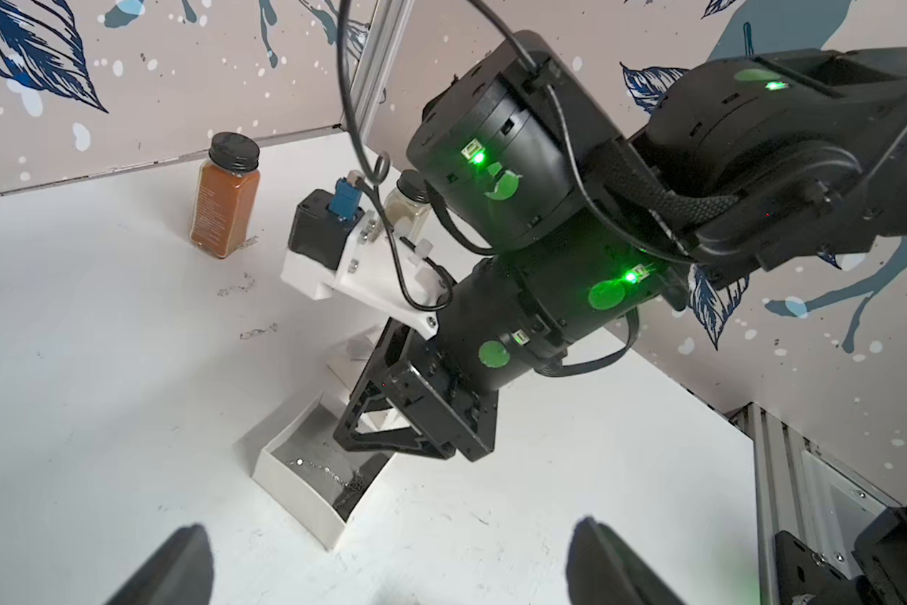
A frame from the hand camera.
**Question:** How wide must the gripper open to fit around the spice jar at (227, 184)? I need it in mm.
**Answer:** 49 millimeters

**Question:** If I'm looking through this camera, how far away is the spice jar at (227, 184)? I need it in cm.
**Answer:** 42.9 centimeters

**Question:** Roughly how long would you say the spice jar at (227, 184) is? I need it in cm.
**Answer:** 11.1 centimeters

